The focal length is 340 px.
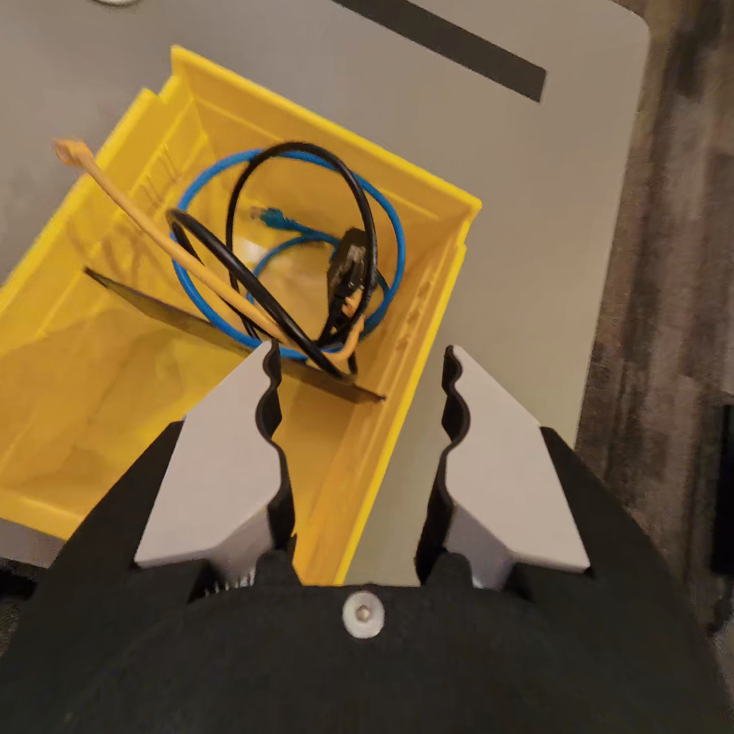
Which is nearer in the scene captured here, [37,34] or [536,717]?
[536,717]

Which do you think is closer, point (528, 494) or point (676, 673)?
point (676, 673)

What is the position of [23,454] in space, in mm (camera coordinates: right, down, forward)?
(-213, 55, 208)

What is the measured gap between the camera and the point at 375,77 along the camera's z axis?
1.188 feet

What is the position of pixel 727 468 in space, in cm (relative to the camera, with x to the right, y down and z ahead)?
(119.8, 34.2, 115.6)

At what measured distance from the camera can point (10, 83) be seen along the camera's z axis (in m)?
0.29

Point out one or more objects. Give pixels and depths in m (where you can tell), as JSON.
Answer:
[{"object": "thin dark divider", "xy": [164, 307], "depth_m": 0.219}, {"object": "yellow bin", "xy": [84, 411], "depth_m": 0.245}, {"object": "yellow cord", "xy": [151, 224]}, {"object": "blue cord", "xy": [402, 245]}, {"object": "black cord", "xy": [258, 287]}]

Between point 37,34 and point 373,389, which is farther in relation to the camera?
point 37,34

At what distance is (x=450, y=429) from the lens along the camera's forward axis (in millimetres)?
109

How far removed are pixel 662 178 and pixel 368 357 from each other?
1.72 meters

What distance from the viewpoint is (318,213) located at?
0.29 metres

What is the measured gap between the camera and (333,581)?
0.579 feet

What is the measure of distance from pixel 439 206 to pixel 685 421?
4.725ft

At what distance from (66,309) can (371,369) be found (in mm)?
203

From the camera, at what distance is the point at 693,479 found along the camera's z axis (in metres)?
1.16

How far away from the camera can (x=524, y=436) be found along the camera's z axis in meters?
0.09

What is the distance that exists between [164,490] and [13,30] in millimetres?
467

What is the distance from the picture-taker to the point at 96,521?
0.06 metres
